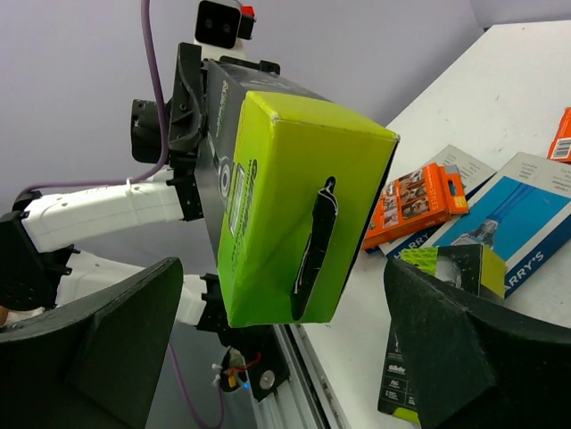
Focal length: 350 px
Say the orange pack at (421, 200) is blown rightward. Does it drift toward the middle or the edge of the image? the edge
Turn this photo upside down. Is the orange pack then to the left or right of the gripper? left
